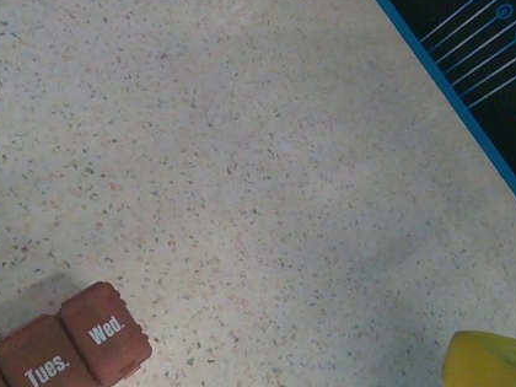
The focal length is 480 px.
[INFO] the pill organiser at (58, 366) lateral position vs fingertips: Left: 57mm
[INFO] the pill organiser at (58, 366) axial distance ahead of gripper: 63mm
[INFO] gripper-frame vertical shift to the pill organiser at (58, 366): Down: 75mm
